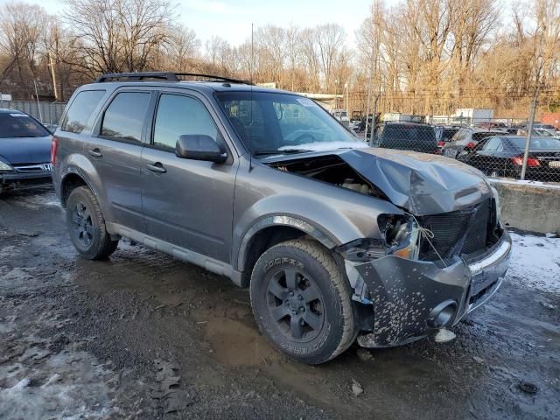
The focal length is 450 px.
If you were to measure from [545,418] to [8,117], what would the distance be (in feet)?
34.8

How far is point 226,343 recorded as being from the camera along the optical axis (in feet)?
11.3

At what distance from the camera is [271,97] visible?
4.25 metres

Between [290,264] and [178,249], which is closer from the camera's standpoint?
[290,264]

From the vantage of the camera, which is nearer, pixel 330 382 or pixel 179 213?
pixel 330 382

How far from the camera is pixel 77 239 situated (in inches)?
208

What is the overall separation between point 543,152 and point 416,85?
3494 centimetres

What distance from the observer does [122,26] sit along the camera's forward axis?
24.2m

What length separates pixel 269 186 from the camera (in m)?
3.22

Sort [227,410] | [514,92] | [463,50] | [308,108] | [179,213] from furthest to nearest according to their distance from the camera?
1. [463,50]
2. [514,92]
3. [308,108]
4. [179,213]
5. [227,410]

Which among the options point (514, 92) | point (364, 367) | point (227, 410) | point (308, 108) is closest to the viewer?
point (227, 410)

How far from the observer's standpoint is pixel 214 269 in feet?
12.2

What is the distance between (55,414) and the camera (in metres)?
2.59

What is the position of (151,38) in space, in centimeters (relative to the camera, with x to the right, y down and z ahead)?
(-703, -943, 2458)

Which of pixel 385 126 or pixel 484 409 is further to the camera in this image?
pixel 385 126

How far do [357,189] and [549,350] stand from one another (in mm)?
1993

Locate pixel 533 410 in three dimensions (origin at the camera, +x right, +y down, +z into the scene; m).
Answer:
(1.56, 1.24, 2.76)

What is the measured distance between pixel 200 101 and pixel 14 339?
7.75 ft

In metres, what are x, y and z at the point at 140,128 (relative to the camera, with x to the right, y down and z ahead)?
(-1.32, -0.78, 4.25)

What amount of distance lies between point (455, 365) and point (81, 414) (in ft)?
8.18

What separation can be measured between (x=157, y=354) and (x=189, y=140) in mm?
1592

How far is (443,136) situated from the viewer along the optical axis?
1711 centimetres

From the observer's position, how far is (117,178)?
4430 millimetres
